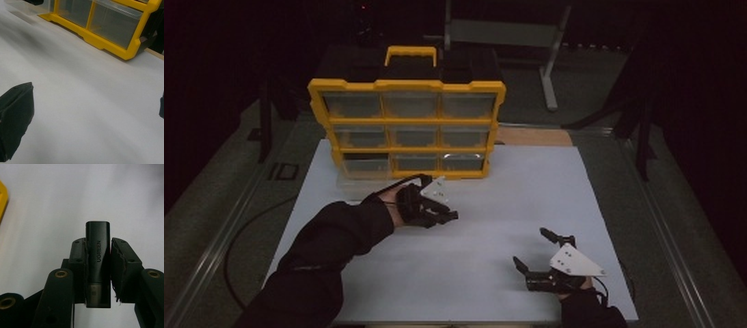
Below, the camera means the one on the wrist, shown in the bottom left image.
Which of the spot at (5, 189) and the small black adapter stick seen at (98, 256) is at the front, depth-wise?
The small black adapter stick seen at (98, 256) is closest.

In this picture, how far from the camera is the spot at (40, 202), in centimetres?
Somewhere near 25.5 centimetres.

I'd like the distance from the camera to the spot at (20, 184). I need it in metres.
Somewhere near 0.274 metres.

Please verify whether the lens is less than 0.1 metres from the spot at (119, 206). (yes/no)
No

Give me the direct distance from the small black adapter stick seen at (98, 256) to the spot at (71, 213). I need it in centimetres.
Approximately 16.2 centimetres.

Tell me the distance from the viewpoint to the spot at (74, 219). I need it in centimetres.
The camera is 23.6 centimetres from the spot at (74, 219).

